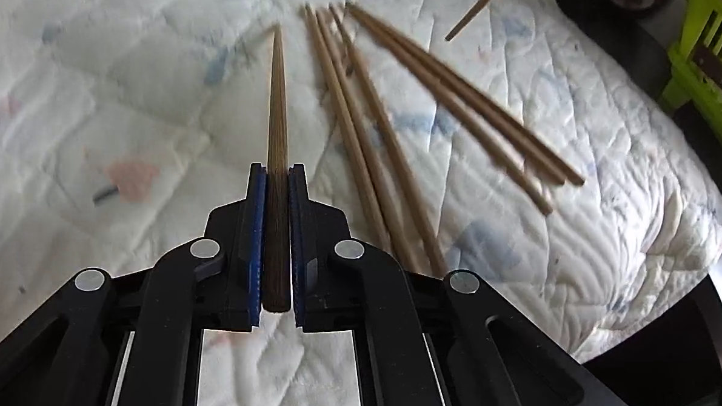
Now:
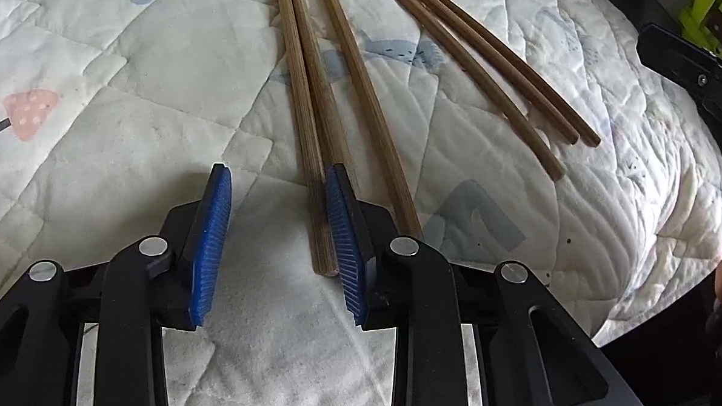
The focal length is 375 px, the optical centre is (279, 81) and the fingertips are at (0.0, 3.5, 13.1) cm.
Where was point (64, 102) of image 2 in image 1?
[164, 172]
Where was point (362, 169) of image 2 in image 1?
[400, 219]
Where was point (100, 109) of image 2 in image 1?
[197, 179]
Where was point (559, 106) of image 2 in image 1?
[549, 156]
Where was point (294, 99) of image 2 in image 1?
[347, 166]
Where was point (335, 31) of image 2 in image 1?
[371, 109]
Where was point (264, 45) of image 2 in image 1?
[319, 123]
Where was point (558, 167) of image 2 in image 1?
[547, 205]
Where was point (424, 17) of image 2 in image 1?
[438, 91]
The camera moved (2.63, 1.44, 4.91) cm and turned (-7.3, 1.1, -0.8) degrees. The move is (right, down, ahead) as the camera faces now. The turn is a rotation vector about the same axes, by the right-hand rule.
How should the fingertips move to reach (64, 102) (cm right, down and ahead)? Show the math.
In image 1: (164, 172)
Lens distortion: too large to triangulate
Depth ≈ 13.8 cm
Right of the camera ≈ -9.0 cm
Down from the camera ≈ 0.9 cm
Offset = (right, down, depth) - fingertips = (-9.0, 0.9, 13.8) - (0.0, 3.5, 13.1) = (-9.0, -2.6, 0.7) cm
Would closing now pinch that exact spot? no
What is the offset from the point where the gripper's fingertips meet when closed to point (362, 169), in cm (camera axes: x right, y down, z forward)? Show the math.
In image 1: (400, 219)
Lens distortion: too large to triangulate
Depth ≈ 13.8 cm
Right of the camera ≈ 3.2 cm
Down from the camera ≈ 3.4 cm
Offset = (right, down, depth) - fingertips = (3.2, 3.4, 13.8) - (0.0, 3.5, 13.1) = (3.2, -0.1, 0.7) cm
Would closing now pinch that exact spot? maybe
